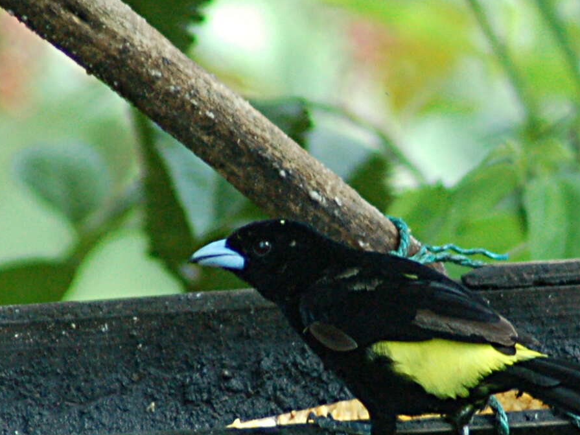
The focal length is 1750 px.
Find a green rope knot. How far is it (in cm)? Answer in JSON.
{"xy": [440, 249], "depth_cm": 69.8}
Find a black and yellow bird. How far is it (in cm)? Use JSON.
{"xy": [407, 329], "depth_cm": 64.8}
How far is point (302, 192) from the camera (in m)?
0.66
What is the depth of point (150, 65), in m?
0.64
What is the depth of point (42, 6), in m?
0.62
